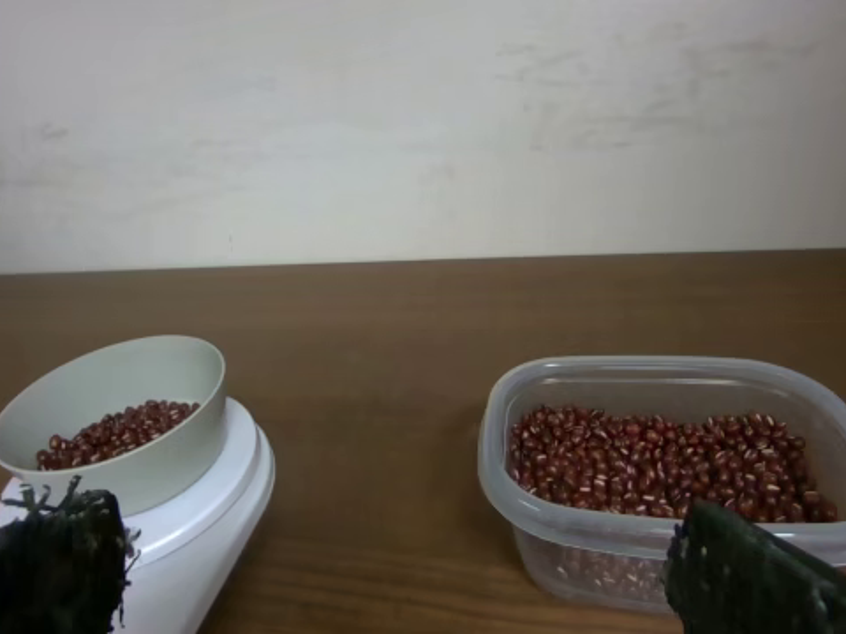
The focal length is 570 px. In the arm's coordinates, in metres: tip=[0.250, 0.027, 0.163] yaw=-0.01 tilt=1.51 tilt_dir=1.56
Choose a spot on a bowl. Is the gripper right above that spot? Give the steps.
Bowl: at (161, 368)
Spot straight below the gripper: below the image
Error right in the image ≈ -0.169 m
Error up in the image ≈ 0.236 m
Image right, in the arm's axes = (cos(yaw), sin(yaw)) = (cos(-0.01), sin(-0.01)) = (1.000, -0.010)
Image up, in the arm's axes = (-sin(yaw), cos(yaw)) = (0.010, 1.000)
Move = error right * image right + error up * image up = -0.169 * (1.000, -0.010) + 0.236 * (0.010, 1.000) = (-0.167, 0.238) m
Target = tip + move = (0.250, 0.027) + (-0.167, 0.238) = (0.083, 0.265) m
Distance to move = sqrt((-0.167)^2 + 0.238^2) = 0.291 m
Lined up (within 0.02 m)? 0.291 >= 0.02, so no
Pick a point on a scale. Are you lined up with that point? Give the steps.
Scale: at (196, 529)
Spot straight below the gripper: below the image
Error right in the image ≈ -0.123 m
Error up in the image ≈ 0.136 m
Image right, in the arm's axes = (cos(yaw), sin(yaw)) = (cos(-0.01), sin(-0.01)) = (1.000, -0.010)
Image up, in the arm's axes = (-sin(yaw), cos(yaw)) = (0.010, 1.000)
Move = error right * image right + error up * image up = -0.123 * (1.000, -0.010) + 0.136 * (0.010, 1.000) = (-0.122, 0.137) m
Target = tip + move = (0.250, 0.027) + (-0.122, 0.137) = (0.128, 0.164) m
Distance to move = sqrt((-0.122)^2 + 0.137^2) = 0.183 m
Lined up (within 0.02 m)? 0.183 >= 0.02, so no
